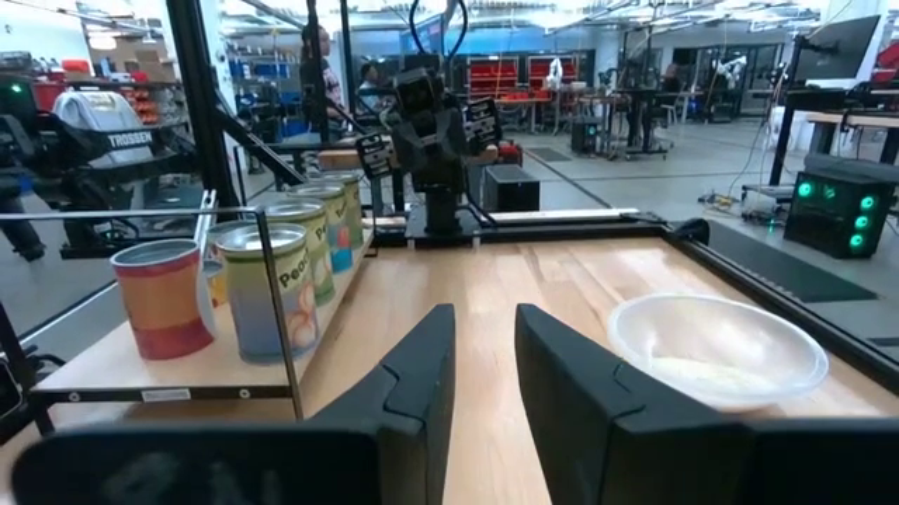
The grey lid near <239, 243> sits 291 mm from the gripper's fingertips.
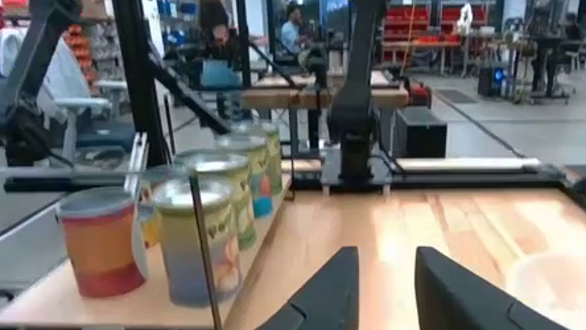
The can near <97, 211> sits 343 mm from the gripper's fingertips.
